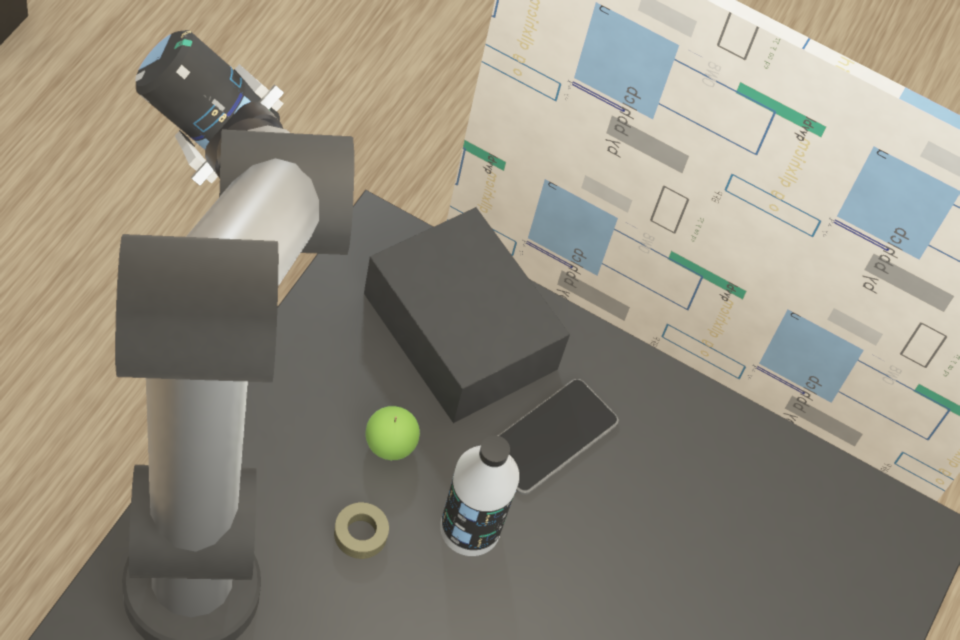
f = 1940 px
the phone at x=557, y=433 distance from viewpoint = 7 feet
depth to the box at x=465, y=314 = 7 feet
camera-to-pixel x=185, y=78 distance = 6 feet
distance pixel x=422, y=635 to pixel x=24, y=355 = 4 feet
estimated depth of pixel x=761, y=492 = 7 feet
depth reading for pixel x=422, y=635 = 7 feet
the jar at x=192, y=86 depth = 6 feet
which nearer pixel x=24, y=355 vs pixel x=505, y=384 = pixel x=505, y=384
